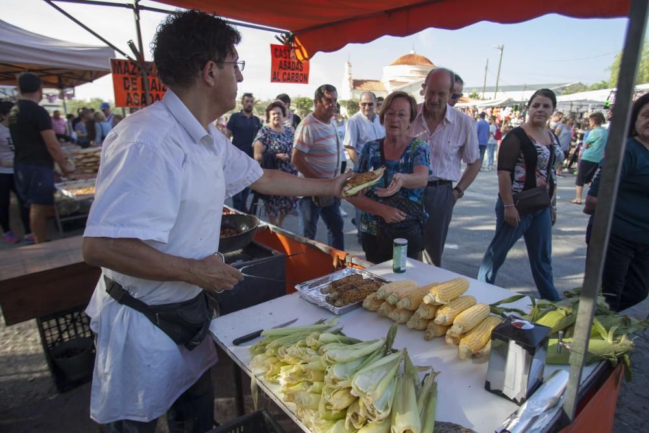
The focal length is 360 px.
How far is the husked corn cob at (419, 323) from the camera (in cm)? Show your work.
Endpoints: (409, 319), (427, 327)
Physical span ≈ 10.4 cm
Apparent span = sqrt((427 - 409)^2 + (327 - 319)^2) = 20 px
Depth = focal length * physical span / apparent span = 360 * 10.4 / 20 = 187.2 cm
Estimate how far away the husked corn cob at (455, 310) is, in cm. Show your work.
Endpoints: (436, 324), (470, 295)
Physical span ≈ 22.6 cm
Apparent span = sqrt((470 - 436)^2 + (324 - 295)^2) = 45 px
Depth = focal length * physical span / apparent span = 360 * 22.6 / 45 = 180.8 cm
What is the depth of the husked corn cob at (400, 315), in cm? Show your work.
Endpoints: (389, 313), (409, 318)
Physical span ≈ 11.7 cm
Apparent span = sqrt((409 - 389)^2 + (318 - 313)^2) = 21 px
Depth = focal length * physical span / apparent span = 360 * 11.7 / 21 = 200.6 cm
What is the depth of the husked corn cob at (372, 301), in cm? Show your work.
Endpoints: (376, 293), (363, 308)
Physical span ≈ 11.6 cm
Apparent span = sqrt((376 - 363)^2 + (308 - 293)^2) = 20 px
Depth = focal length * physical span / apparent span = 360 * 11.6 / 20 = 208.8 cm
